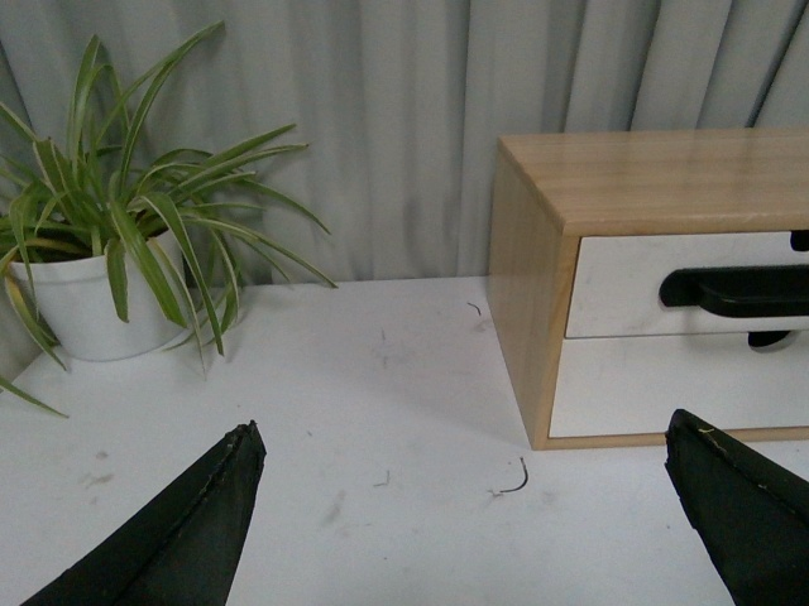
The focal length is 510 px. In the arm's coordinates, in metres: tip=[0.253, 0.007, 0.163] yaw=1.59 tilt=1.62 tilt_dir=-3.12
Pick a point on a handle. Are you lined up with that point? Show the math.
Handle: at (774, 291)
Going straight down, the gripper lands: below the picture
Error right in the picture ≈ 0.231 m
Error up in the picture ≈ 0.212 m
Picture right, in the arm's axes = (cos(yaw), sin(yaw)) = (cos(1.59), sin(1.59)) = (-0.019, 1.000)
Picture up, in the arm's axes = (-sin(yaw), cos(yaw)) = (-1.000, -0.019)
Move = error right × picture right + error up × picture up = 0.231 × (-0.019, 1.000) + 0.212 × (-1.000, -0.019) = (-0.216, 0.227) m
Goal = tip + move = (0.253, 0.007) + (-0.216, 0.227) = (0.037, 0.234) m
Length of the move = √((-0.216)² + 0.227²) = 0.313 m
Lined up (within 0.02 m)? 0.313 ≥ 0.02, so no
